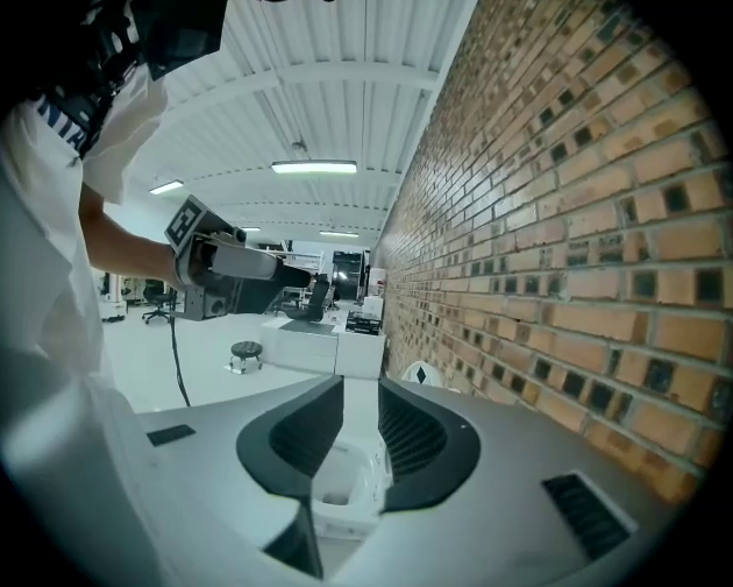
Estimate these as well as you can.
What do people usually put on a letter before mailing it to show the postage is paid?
A stamp
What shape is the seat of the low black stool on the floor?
The stool's seat is round.
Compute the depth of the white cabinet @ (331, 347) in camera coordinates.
1.82 m
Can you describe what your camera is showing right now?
A fisheye view past dark gripper jaws shows a bright white room with a brick wall on the right, a person in white holding a gripper-like device on the left, and desks and chairs in the background.
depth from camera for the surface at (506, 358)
0.39 m
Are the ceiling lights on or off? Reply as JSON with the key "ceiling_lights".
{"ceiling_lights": "on"}
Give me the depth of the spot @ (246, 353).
1.48 m
